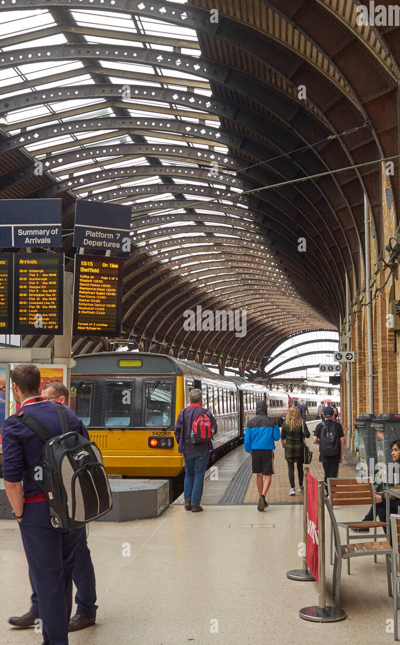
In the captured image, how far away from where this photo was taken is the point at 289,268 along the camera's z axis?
36.9 meters

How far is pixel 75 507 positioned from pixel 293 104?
14142 millimetres

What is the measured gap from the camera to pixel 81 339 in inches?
1646

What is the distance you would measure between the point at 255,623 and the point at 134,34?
14.7m

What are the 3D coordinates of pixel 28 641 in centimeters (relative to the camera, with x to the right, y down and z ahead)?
(-114, 212, 437)

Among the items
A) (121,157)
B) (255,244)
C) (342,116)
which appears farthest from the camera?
(255,244)

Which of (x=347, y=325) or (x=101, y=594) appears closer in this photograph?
(x=101, y=594)

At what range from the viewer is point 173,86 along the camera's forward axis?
65.1 feet

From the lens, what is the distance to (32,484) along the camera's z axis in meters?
3.98

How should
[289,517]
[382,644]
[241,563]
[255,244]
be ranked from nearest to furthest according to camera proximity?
[382,644] < [241,563] < [289,517] < [255,244]

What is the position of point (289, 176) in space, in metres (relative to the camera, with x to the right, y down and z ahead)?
(2.68, -4.34, 19.93)

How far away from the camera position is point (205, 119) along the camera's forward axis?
21.5 meters

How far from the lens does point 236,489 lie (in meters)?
12.1

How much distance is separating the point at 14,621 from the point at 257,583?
6.92ft

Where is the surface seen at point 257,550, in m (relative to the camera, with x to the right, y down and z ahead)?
(0.61, 2.44, 6.99)

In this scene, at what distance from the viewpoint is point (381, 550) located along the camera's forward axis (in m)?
5.18

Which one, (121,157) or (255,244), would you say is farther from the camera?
(255,244)

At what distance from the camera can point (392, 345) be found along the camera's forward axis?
14.8 metres

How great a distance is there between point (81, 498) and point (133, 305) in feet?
123

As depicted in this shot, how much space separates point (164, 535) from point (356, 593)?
293cm

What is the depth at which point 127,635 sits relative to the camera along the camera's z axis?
4447mm

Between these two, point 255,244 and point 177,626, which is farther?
point 255,244

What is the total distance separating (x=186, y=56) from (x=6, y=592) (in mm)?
13720
